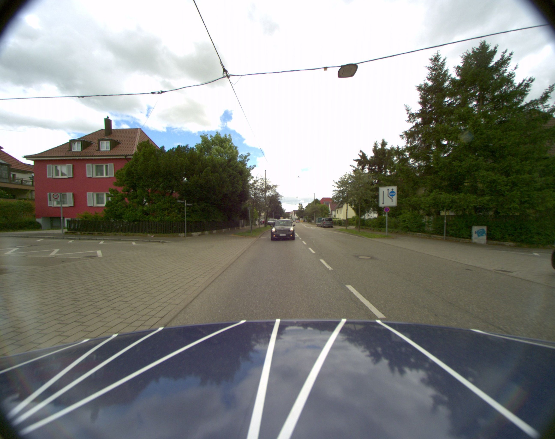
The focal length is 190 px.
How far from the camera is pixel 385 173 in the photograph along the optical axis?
27.8 m

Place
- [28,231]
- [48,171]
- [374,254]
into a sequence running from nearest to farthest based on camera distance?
[374,254]
[28,231]
[48,171]

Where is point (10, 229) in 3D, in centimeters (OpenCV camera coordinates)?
(-2450, 69, 1779)

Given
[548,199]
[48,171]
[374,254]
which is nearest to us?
[374,254]

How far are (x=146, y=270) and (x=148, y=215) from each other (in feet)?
33.7

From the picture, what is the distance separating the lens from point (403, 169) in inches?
577

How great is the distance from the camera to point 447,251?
9.68 meters

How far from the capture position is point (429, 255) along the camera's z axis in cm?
860

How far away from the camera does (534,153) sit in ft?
36.4

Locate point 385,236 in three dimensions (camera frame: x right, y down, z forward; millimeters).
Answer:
(8502, 1224, 15551)

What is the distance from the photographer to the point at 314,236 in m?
16.9

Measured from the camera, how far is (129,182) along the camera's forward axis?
45.1 feet

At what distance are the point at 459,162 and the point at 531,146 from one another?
2.92 meters

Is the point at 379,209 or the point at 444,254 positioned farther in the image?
the point at 379,209

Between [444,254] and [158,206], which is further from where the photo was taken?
[158,206]

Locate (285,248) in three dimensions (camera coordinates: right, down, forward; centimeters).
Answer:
(39, 145, 1062)

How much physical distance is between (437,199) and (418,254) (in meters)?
6.45

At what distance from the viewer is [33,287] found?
4470mm

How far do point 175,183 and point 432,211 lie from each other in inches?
784

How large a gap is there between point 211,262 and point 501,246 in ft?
54.5

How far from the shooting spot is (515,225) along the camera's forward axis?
12.0m

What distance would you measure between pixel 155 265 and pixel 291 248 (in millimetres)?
6121

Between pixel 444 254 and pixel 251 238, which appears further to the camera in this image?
pixel 251 238
